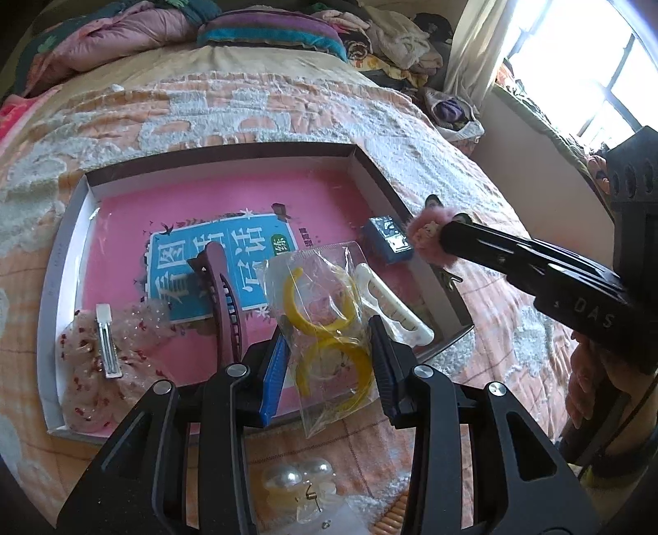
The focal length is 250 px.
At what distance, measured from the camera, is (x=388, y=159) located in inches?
13.61

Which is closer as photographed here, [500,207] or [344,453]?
[344,453]

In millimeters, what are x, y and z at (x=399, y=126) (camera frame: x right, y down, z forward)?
(142, -271, 438)

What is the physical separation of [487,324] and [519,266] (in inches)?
6.39

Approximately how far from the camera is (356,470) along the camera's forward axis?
0.126 metres

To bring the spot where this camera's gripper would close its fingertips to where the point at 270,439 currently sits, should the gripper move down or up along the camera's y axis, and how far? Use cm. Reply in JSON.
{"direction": "down", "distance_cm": 7.3}

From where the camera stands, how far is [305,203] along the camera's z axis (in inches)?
9.42

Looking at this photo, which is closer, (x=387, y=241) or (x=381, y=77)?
(x=387, y=241)

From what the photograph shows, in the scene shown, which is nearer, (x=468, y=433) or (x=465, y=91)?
(x=468, y=433)

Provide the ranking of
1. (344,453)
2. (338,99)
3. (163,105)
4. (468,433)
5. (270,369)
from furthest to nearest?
(338,99), (163,105), (468,433), (344,453), (270,369)

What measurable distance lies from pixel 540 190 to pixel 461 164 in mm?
1233

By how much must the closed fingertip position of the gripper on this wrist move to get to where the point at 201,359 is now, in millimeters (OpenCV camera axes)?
(-81, 27, 9)

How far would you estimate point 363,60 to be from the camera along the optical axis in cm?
110.9

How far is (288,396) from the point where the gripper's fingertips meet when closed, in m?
0.053

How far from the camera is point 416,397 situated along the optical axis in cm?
6.9

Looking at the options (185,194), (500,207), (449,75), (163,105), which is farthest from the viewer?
(449,75)

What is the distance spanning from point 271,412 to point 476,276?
0.857ft

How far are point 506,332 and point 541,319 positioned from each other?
0.118 m

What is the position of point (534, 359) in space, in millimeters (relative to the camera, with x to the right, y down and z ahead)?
(257, 120, 221)

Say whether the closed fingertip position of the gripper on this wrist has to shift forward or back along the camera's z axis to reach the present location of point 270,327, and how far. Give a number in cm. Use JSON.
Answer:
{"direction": "forward", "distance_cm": 3.4}

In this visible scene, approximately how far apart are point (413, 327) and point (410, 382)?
0.097 metres

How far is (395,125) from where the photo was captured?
439 millimetres

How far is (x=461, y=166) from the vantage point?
0.420 m

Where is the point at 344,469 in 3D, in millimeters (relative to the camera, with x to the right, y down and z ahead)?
(10, 135, 125)

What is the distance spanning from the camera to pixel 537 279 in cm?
7.8

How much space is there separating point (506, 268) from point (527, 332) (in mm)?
232

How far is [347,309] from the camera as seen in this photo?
0.115 m
